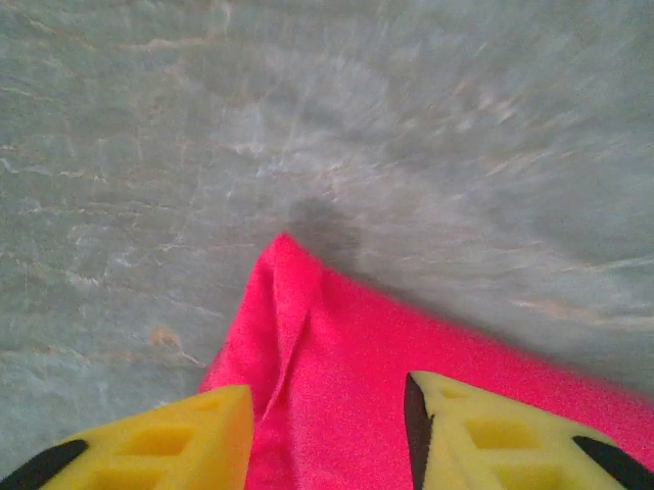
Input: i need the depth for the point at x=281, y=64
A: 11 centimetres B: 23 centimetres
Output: B
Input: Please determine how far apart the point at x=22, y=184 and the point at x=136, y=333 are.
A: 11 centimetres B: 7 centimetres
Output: A
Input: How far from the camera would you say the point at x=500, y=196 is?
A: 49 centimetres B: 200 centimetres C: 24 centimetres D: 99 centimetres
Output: C
